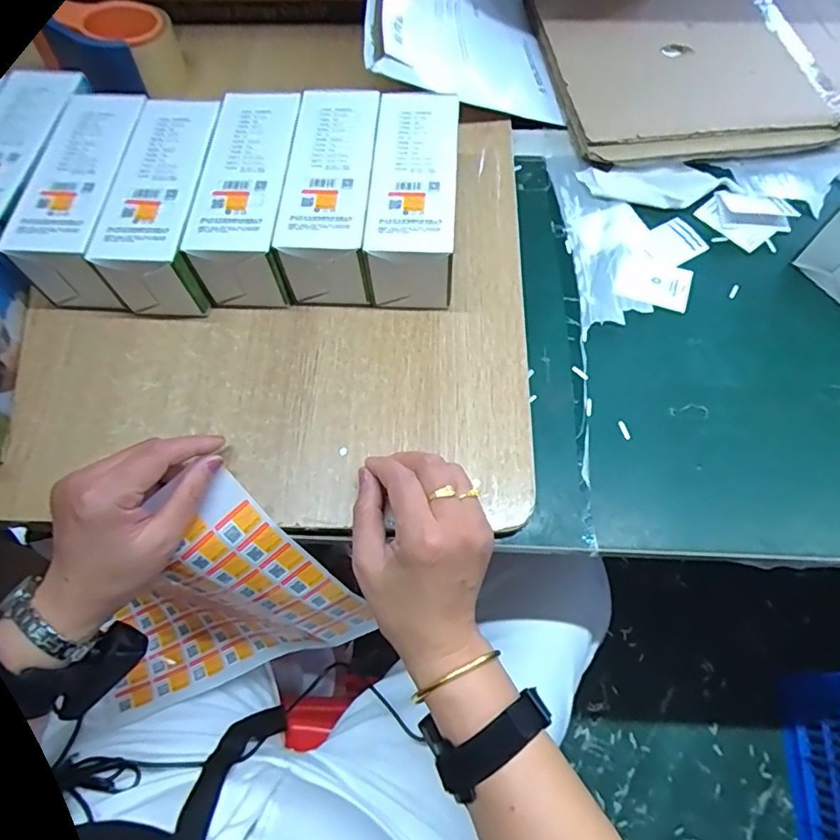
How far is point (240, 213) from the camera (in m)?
0.423
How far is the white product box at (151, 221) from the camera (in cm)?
44.7
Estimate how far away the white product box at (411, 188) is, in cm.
46.6
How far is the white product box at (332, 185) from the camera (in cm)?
46.4
